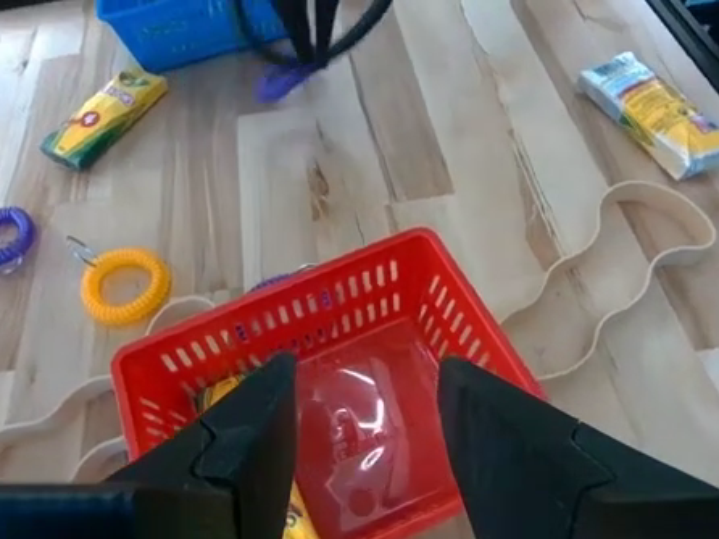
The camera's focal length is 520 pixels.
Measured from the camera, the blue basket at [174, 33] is 38.3 centimetres away.
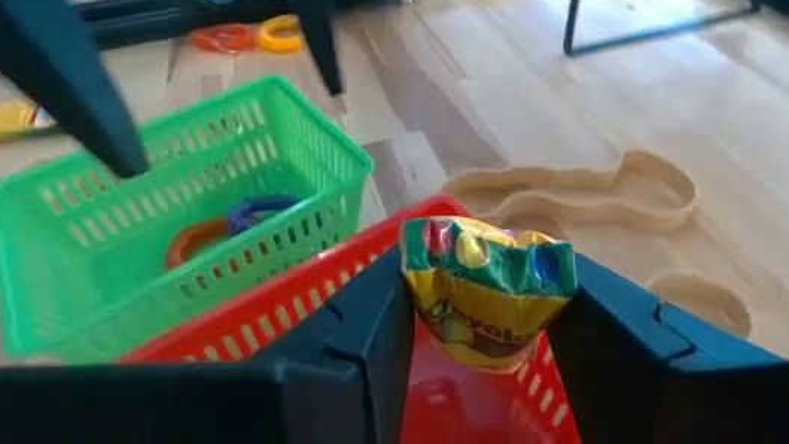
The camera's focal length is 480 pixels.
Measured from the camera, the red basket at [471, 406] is 19.8 centimetres away.
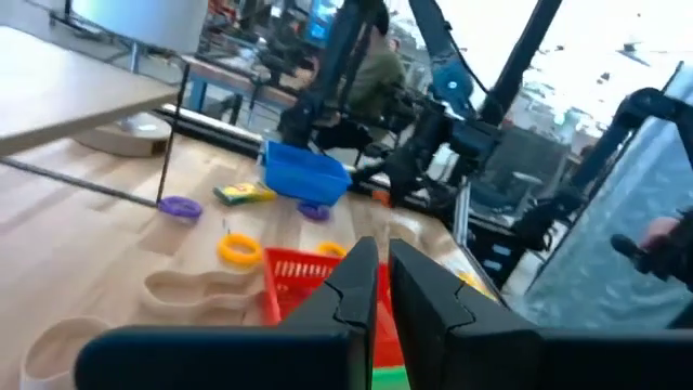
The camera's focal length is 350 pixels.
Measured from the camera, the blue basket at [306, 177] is 59.6 centimetres away.
